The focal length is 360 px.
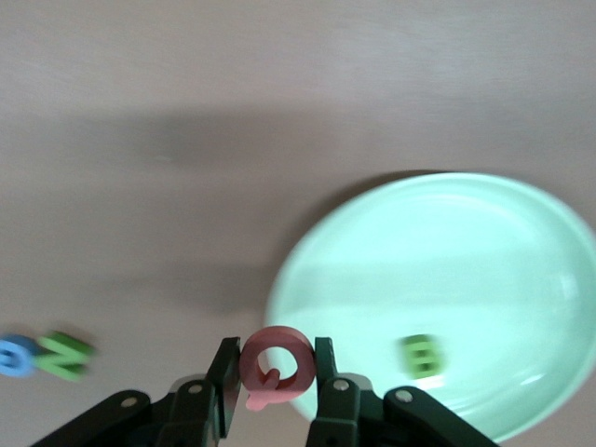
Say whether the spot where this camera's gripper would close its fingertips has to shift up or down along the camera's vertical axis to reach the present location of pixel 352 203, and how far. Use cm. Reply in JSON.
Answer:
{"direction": "up", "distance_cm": 7.1}

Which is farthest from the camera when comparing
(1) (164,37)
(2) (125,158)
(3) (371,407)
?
(2) (125,158)

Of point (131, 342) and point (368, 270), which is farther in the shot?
point (131, 342)

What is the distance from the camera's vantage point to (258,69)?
0.197 metres

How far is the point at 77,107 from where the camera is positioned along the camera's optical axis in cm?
20.6

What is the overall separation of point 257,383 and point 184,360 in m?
0.132

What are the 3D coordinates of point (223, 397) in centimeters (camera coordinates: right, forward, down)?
(-2.7, 12.5, 6.0)

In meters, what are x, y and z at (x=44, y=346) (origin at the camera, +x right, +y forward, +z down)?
(-0.180, 0.251, 0.086)

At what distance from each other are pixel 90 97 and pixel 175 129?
0.051m

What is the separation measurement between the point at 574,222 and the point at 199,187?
210 millimetres

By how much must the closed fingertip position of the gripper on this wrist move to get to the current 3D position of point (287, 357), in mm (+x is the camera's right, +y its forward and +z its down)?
(3, 57, 21)

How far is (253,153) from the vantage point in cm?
21.1

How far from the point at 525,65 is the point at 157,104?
203 mm

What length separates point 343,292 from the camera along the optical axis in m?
0.232

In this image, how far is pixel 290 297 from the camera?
0.217 meters

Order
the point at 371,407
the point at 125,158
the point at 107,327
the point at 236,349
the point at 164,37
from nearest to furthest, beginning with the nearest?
the point at 371,407
the point at 236,349
the point at 164,37
the point at 125,158
the point at 107,327

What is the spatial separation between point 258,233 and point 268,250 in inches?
0.52

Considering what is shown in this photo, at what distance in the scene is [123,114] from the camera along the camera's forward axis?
206 millimetres

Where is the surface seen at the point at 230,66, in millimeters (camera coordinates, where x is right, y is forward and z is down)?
(-38, 197, -87)

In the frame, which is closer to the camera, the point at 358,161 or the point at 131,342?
the point at 358,161

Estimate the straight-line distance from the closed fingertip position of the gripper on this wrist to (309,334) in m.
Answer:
0.077

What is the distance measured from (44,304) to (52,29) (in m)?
0.177

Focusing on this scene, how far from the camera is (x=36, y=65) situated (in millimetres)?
200

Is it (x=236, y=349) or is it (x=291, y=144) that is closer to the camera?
(x=236, y=349)

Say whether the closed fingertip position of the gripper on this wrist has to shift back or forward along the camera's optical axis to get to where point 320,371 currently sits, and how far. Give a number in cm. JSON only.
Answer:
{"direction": "back", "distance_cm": 3.5}

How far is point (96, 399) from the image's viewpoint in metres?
0.275

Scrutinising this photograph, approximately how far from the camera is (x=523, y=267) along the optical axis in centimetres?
22.3
